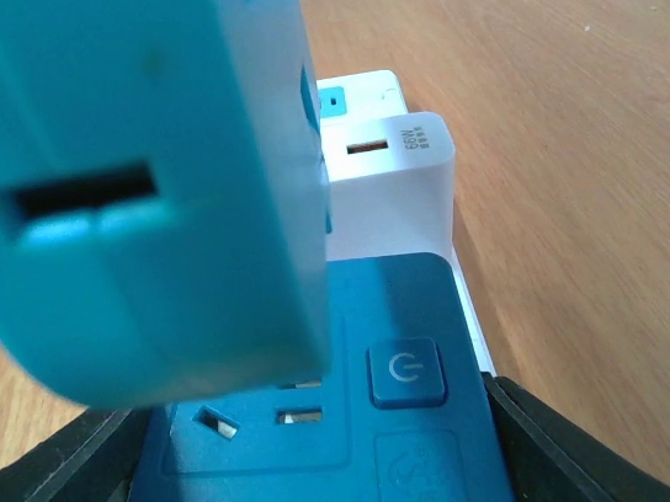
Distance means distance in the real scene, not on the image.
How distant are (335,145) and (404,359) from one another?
0.083 meters

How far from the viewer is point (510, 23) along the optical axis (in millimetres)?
390

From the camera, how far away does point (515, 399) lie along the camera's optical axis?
0.082 metres

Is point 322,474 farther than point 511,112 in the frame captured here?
No

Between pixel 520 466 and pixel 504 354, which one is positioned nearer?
pixel 520 466

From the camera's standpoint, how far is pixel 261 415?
8.2 centimetres

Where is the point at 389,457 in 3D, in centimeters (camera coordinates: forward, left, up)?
(7.6, -0.8, -3.2)

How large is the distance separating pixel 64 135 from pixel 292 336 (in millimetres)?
28

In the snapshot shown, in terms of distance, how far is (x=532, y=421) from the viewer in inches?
2.94

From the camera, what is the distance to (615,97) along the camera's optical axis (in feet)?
0.970

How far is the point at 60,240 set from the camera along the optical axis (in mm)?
41

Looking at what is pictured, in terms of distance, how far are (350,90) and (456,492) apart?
24.7 cm

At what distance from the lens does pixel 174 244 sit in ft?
0.140

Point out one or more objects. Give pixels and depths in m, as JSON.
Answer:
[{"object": "white USB adapter", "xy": [388, 176], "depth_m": 0.140}, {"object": "plug", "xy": [136, 164], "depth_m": 0.039}]

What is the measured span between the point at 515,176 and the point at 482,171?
0.056 ft

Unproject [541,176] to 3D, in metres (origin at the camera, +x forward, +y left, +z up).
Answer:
(0.254, -0.107, 0.039)

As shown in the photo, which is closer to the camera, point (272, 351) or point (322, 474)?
point (272, 351)

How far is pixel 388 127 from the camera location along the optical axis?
0.153 meters
